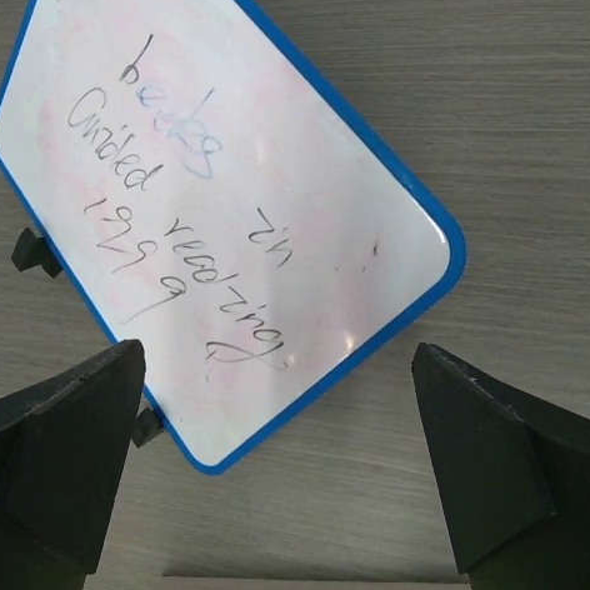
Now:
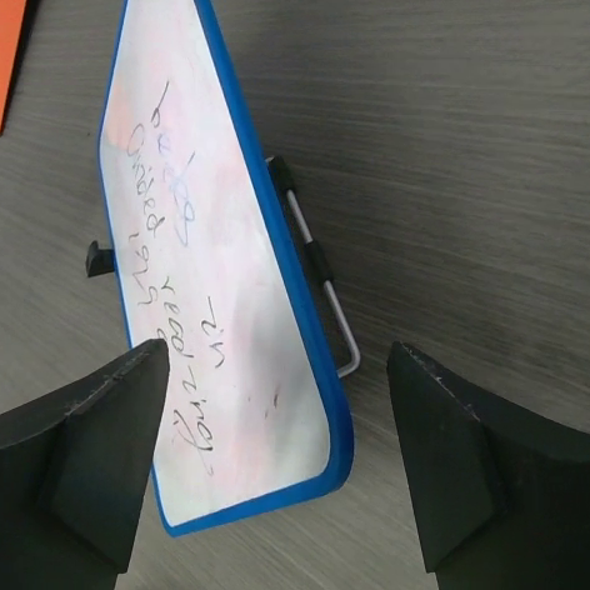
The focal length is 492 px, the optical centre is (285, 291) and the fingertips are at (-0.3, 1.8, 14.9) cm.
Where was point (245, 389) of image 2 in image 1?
[329, 262]
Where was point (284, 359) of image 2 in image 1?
[382, 211]
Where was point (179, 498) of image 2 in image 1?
[224, 426]
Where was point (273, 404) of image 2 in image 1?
[372, 255]
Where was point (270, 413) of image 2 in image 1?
[369, 264]
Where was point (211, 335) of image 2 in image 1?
[267, 240]
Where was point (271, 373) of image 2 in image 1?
[366, 231]
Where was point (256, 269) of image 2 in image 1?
[331, 157]
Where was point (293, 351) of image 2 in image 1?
[392, 201]
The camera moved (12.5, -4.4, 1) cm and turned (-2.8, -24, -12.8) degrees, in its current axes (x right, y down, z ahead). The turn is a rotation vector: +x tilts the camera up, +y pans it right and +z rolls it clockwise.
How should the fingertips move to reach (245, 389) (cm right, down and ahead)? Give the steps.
Same point in image 1: (329, 262)
Lens distortion: small
With the camera's turn undone = (329, 262) rotated by (2.8, 24, 12.8) degrees = (567, 269)
Parallax in x = 567 − 245 = 322 px
Pixels from centre = 567 − 285 = 282 px
Depth = (focal length × move right − pixels from centre × move ahead) ÷ parallax = (492 × 12.5 − 282 × 1) ÷ 322 = (6150 − 282) ÷ 322 = 5868 ÷ 322 = 18.2 cm
Right of the camera = (x − centre x) × depth ÷ focal length = (245 − 285) × 18.2 ÷ 492 = -1.5 cm
Down from the camera = (y − centre y) × depth ÷ focal length = (389 − 291) × 18.2 ÷ 492 = 3.6 cm
Offset = (right, down, depth) − fingertips = (-1.5, 3.6, 18.2) − (-0.3, 1.8, 14.9) = (-1.2, 1.8, 3.3) cm
Would closing now pinch that exact spot? no
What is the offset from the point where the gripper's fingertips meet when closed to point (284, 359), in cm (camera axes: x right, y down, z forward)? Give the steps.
Same point in image 1: (382, 211)
Lens distortion: small
With the camera's turn undone = (382, 211) rotated by (2.8, 24, 12.8) degrees = (656, 222)
Parallax in x = 656 − 284 = 372 px
Pixels from centre = 656 − 285 = 371 px
Depth = (focal length × move right − pixels from centre × move ahead) ÷ parallax = (492 × 12.5 − 371 × 1) ÷ 372 = (6150 − 371) ÷ 372 = 5779 ÷ 372 = 15.5 cm
Right of the camera = (x − centre x) × depth ÷ focal length = (284 − 285) × 15.5 ÷ 492 = 0.0 cm
Down from the camera = (y − centre y) × depth ÷ focal length = (359 − 291) × 15.5 ÷ 492 = 2.1 cm
Offset = (right, down, depth) − fingertips = (0.0, 2.1, 15.5) − (-0.3, 1.8, 14.9) = (0.3, 0.3, 0.6) cm
Would closing now pinch that exact spot? yes
